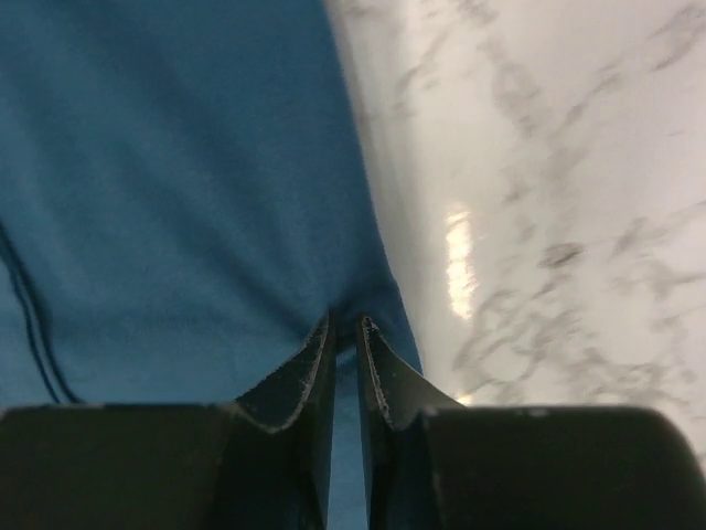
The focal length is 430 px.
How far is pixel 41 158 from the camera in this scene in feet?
0.48

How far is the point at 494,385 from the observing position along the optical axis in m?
0.15

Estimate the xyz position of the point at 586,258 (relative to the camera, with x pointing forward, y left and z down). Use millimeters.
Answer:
(142, -78, -2)

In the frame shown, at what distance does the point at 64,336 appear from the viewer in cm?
16.2

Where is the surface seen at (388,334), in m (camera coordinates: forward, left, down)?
(0.150, -0.013, 0.024)

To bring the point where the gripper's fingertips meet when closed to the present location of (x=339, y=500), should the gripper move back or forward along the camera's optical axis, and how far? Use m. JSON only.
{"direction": "forward", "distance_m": 0.019}

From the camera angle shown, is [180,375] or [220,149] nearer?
[220,149]

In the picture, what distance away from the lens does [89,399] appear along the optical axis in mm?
168

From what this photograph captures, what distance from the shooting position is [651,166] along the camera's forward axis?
0.13 metres

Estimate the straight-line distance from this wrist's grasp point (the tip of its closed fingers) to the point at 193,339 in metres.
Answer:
0.06

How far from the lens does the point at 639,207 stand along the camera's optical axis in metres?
0.14

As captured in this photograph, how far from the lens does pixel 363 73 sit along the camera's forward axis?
0.438ft

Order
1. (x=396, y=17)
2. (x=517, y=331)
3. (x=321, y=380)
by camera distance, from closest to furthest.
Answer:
(x=321, y=380)
(x=396, y=17)
(x=517, y=331)

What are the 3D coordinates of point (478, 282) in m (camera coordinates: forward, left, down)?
(0.146, -0.043, 0.005)

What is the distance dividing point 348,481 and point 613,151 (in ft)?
0.49

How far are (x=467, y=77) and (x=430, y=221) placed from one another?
4.5 cm

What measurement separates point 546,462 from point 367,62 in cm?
12.8

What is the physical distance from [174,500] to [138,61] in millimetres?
143

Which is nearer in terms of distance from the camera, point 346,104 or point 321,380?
point 321,380

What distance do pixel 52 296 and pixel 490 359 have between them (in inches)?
6.37

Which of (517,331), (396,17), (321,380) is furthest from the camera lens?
(517,331)

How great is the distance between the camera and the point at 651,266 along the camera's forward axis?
0.14 meters

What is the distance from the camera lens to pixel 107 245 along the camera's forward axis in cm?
15.2

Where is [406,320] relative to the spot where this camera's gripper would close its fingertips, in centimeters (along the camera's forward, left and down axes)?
(0.0, -2.1, -0.2)

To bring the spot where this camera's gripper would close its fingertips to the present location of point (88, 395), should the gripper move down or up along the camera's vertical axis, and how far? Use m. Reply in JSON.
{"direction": "down", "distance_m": 0.030}

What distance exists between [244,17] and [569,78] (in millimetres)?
101
